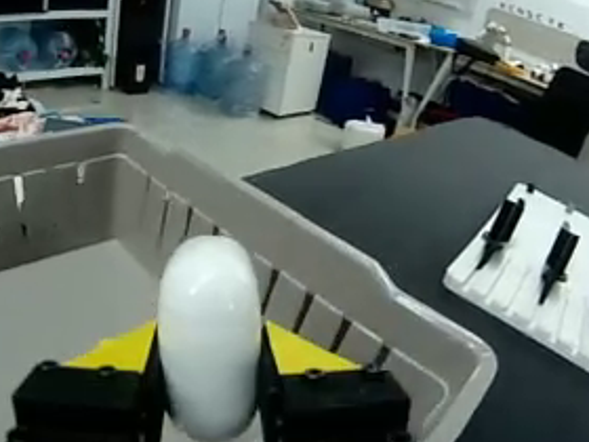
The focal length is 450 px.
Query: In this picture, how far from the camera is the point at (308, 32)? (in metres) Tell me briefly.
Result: 2.83 m, roughly.
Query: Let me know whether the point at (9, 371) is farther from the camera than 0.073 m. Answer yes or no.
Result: Yes.
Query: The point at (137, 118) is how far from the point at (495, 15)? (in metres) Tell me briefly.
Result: Roughly 2.66 m.
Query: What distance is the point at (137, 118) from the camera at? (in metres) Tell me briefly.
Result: Around 2.52 m.
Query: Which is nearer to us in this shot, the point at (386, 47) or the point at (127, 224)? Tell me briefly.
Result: Pretty sure it's the point at (127, 224).
